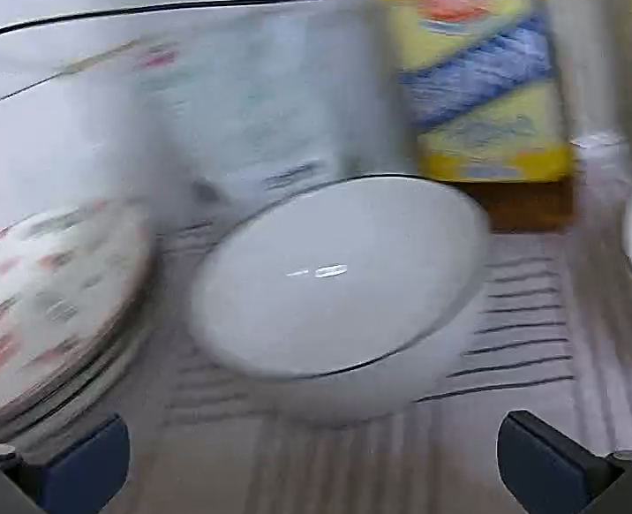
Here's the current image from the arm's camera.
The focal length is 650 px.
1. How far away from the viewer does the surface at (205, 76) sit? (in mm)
Somewhere near 329 millimetres.
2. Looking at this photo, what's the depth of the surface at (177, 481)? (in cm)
Depth: 26.6 centimetres.
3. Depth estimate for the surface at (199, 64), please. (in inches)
The camera is 12.9 inches from the surface at (199, 64).
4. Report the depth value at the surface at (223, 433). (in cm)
I'd say 27.9 centimetres.
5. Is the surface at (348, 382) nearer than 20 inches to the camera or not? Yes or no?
yes
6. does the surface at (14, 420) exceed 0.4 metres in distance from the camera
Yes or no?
no
